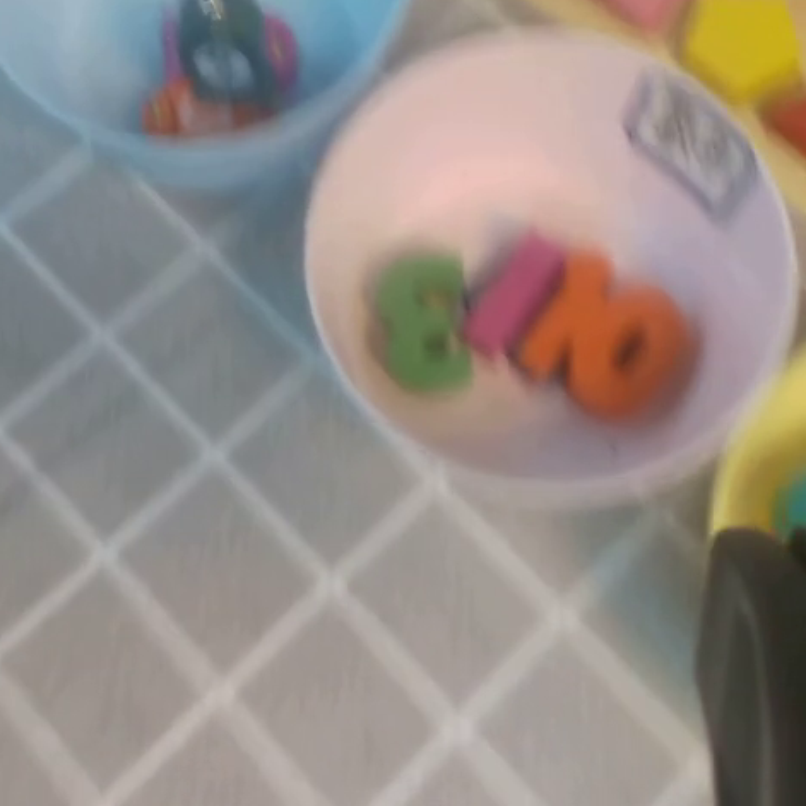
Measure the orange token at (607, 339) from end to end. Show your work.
Real size ~ 3.9 cm
Edges: (548, 305), (672, 378)
Size in the image = sqrt((672 - 548)**2 + (378 - 305)**2) = 144 px
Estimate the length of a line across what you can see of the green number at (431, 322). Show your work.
Real size ~ 2.0 cm
Edges: (386, 327), (456, 320)
Size in the image = sqrt((456 - 386)**2 + (327 - 320)**2) = 70 px
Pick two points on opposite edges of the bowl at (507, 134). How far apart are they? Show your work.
Real size ~ 12.1 cm
Edges: (416, 445), (689, 77)
Size in the image = sqrt((689 - 416)**2 + (445 - 77)**2) = 458 px
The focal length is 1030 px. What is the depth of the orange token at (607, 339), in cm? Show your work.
Depth = focal length * real size / size in the image = 1030 * 3.9 / 144 = 27.9 cm
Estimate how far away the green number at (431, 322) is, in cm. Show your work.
Depth = focal length * real size / size in the image = 1030 * 2.0 / 70 = 29.4 cm
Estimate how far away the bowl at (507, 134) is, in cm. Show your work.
Depth = focal length * real size / size in the image = 1030 * 12.1 / 458 = 27.2 cm
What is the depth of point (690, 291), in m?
0.289
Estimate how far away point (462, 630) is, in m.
0.275
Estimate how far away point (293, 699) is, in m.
0.270
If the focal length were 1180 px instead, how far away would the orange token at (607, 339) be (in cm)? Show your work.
Depth = focal length * real size / size in the image = 1180 * 3.9 / 144 = 32.0 cm
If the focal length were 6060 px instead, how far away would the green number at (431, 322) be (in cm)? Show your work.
Depth = focal length * real size / size in the image = 6060 * 2.0 / 70 = 173.1 cm
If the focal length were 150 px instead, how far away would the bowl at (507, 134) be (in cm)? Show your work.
Depth = focal length * real size / size in the image = 150 * 12.1 / 458 = 4.0 cm
